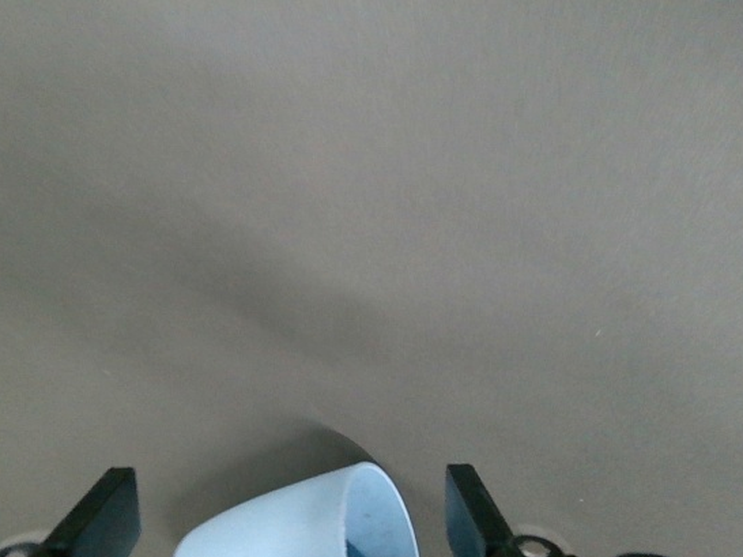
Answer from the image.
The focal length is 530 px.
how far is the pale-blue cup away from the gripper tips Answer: about 3.8 centimeters
